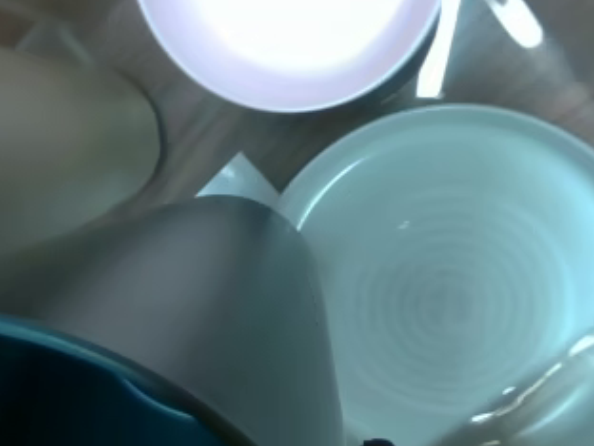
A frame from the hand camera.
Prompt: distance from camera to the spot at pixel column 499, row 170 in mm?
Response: 270mm

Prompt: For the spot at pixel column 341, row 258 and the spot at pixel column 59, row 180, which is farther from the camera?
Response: the spot at pixel column 341, row 258

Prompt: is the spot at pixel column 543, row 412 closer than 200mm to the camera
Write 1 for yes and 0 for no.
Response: 0

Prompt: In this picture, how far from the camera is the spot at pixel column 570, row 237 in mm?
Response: 272mm

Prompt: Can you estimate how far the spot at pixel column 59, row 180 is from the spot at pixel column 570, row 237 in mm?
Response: 213mm

